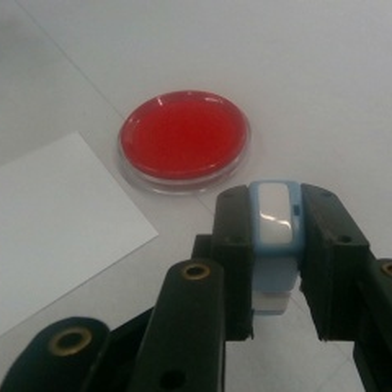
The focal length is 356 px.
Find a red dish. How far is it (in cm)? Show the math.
Pixel: (185, 139)
Opposite edges: (120, 141), (248, 141)
Apparent size = 248 - 120 = 128 px
True size: about 7.6 cm
Distance from the camera = focal length * true size / apparent size = 356 * 7.6 / 128 = 21.1 cm
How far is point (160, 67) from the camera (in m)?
0.28
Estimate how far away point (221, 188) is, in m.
0.21
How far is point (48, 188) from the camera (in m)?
0.21
